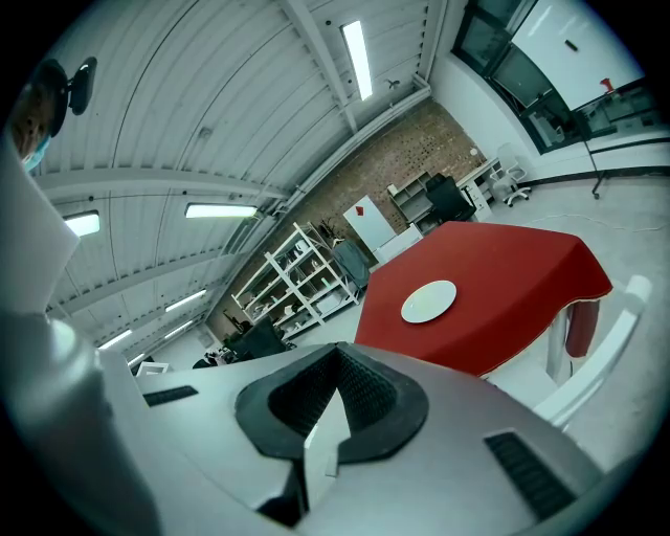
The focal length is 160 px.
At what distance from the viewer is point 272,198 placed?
249.1cm

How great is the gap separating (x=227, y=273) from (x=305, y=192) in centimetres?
282.0

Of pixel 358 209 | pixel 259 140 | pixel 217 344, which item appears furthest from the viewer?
pixel 217 344

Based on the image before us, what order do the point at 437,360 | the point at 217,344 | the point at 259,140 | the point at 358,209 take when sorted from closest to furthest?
the point at 437,360
the point at 259,140
the point at 358,209
the point at 217,344

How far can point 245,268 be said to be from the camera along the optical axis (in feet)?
11.149

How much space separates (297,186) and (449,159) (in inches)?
95.92

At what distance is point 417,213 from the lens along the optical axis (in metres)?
2.243

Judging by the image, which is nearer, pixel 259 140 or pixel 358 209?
pixel 259 140

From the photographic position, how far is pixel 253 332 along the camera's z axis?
1.311 meters

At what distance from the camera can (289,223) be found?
289.3cm

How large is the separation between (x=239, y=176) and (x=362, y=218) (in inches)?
67.26

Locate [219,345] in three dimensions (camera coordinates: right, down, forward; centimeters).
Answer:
(-325.6, 198.1, 327.0)

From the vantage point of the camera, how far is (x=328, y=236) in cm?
247.2

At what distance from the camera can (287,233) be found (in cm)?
295.6

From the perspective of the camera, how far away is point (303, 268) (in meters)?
3.012

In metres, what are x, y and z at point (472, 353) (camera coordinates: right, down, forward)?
(0.169, 0.109, 0.159)

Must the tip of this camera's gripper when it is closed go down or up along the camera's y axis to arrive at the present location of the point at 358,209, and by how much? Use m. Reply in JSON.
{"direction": "up", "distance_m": 0.880}

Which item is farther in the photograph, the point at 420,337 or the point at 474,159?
the point at 474,159

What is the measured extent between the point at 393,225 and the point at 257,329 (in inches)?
91.79

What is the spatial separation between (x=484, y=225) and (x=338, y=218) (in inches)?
95.62

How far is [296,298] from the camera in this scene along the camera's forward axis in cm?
301.0

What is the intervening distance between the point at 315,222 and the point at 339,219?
0.456m

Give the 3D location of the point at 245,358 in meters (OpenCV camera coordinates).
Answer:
(-1.743, 1.566, 2.325)

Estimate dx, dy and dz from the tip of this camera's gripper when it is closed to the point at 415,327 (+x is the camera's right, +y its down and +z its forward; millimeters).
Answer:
(141, 54, 166)

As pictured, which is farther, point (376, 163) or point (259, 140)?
point (376, 163)

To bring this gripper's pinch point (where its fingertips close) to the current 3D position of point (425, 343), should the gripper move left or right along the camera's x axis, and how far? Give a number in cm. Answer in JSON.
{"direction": "right", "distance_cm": 13.8}

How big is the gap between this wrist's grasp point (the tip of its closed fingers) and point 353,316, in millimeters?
2181
